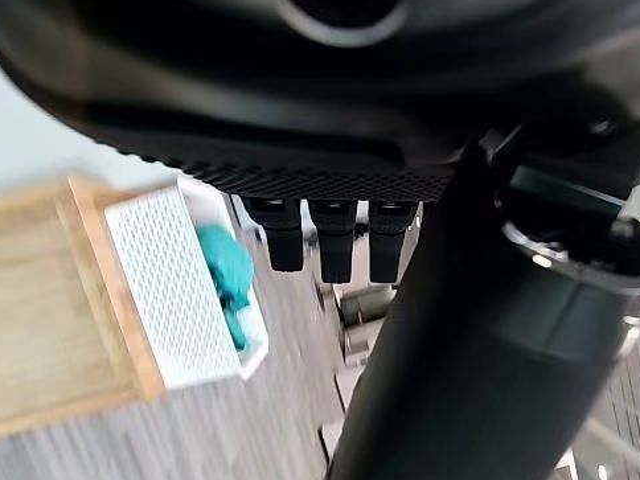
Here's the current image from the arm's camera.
[request] For this image, determine the depth of the spot at (312, 5). Measure in mm.
[reply] 48 millimetres.
[request] For this image, determine the depth of the spot at (380, 434). Measure in mm.
[reply] 69 millimetres.
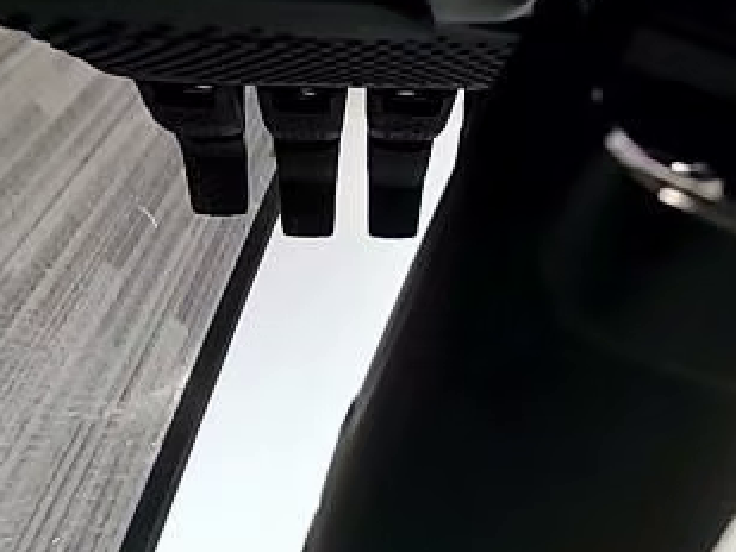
[request] For this image, determine the depth of the spot at (732, 374). Measure in mm.
[reply] 63 millimetres.
[request] For this image, determine the depth of the spot at (10, 377). Measure in mm.
[reply] 652 millimetres.
